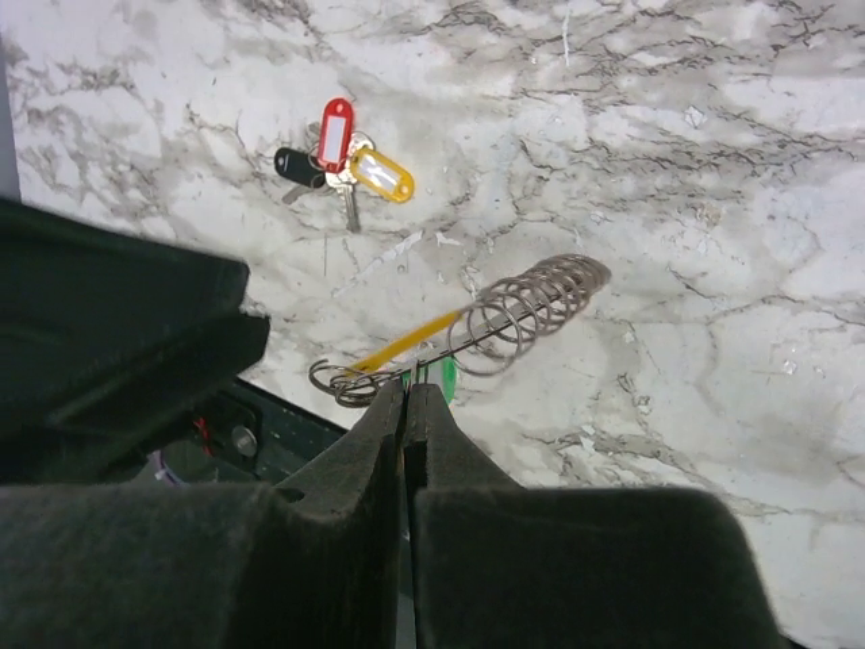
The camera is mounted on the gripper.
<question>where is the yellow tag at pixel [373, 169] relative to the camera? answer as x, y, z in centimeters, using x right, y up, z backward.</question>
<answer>[-4.1, 10.4, -35.3]</answer>
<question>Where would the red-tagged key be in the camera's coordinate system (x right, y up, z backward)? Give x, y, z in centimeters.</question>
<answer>[-6.5, 13.8, -35.5]</answer>
